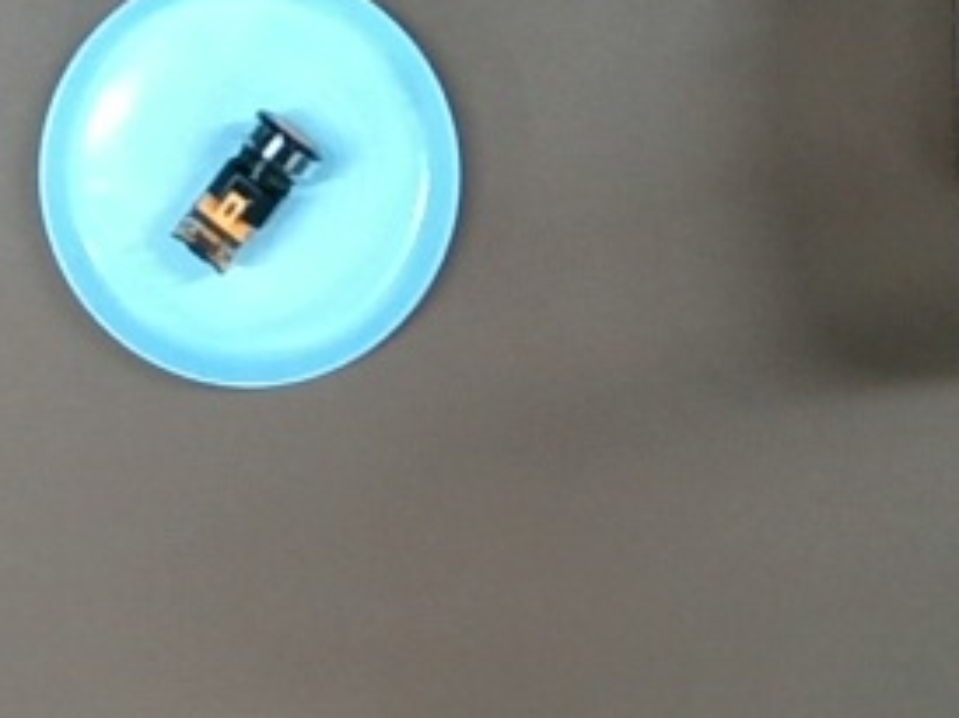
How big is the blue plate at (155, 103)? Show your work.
Actual size ≈ 18.8 cm
Edge pixels: (100, 25), (400, 325)
Size in pixels = √((400 - 100)² + (325 - 25)²) = 424 px
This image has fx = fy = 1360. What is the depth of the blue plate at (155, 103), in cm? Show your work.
Depth = focal length × actual size / size in pixels = 1360 × 18.8 / 424 = 60.3 cm
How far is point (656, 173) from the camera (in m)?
0.618
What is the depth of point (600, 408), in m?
0.638
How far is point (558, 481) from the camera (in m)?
0.645
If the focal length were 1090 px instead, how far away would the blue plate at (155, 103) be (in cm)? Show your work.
Depth = focal length × actual size / size in pixels = 1090 × 18.8 / 424 = 48.3 cm
